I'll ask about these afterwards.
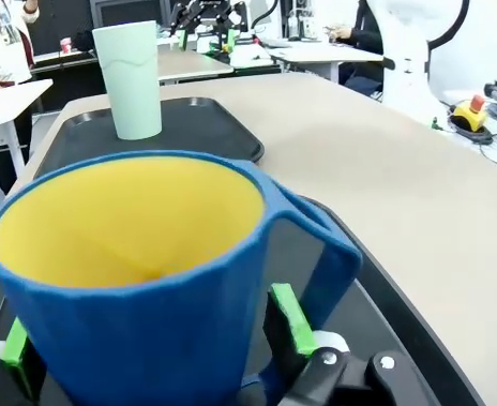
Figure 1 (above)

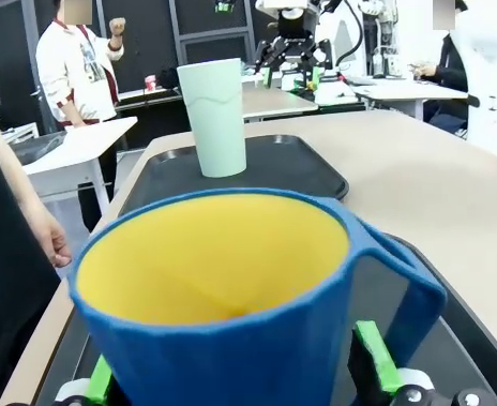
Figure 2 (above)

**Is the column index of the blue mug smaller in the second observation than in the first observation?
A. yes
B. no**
B

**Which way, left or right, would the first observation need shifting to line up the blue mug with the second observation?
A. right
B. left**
A

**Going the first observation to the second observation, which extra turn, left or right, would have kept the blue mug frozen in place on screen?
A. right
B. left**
A

